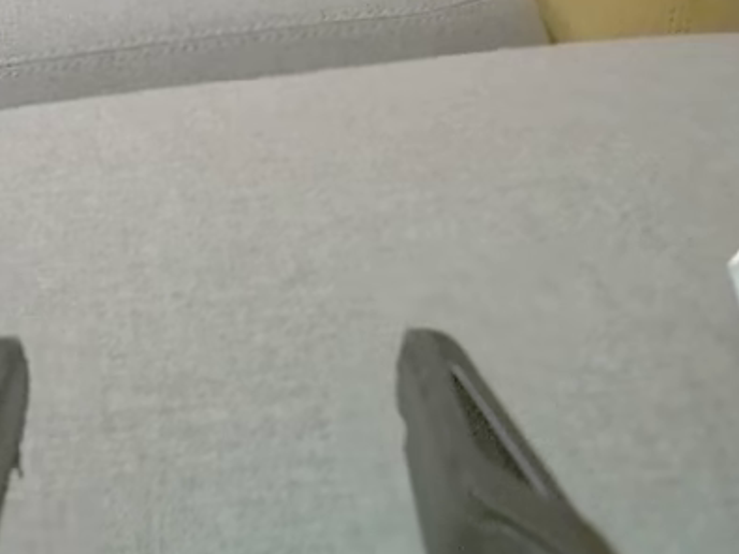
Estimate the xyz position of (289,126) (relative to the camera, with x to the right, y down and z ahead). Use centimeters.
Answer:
(-2.9, -5.3, 32.8)

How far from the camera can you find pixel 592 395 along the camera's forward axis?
218 millimetres

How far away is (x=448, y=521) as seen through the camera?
0.292 feet

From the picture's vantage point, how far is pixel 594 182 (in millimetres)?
295

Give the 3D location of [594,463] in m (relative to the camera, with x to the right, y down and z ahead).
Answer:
(0.045, 0.039, 0.202)

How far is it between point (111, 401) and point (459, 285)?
0.10 meters

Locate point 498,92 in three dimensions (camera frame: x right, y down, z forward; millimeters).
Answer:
(46, -67, 353)

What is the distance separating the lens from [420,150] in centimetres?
31.1

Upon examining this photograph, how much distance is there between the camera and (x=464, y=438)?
0.09 meters

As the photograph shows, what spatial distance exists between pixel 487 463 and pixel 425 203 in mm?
196

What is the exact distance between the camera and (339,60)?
1.701 feet

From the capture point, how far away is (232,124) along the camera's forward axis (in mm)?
333

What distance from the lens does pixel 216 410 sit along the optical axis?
20.6cm

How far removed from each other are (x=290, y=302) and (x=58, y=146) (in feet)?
0.43

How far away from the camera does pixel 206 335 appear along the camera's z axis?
0.23 meters

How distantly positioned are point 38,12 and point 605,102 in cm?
32.4
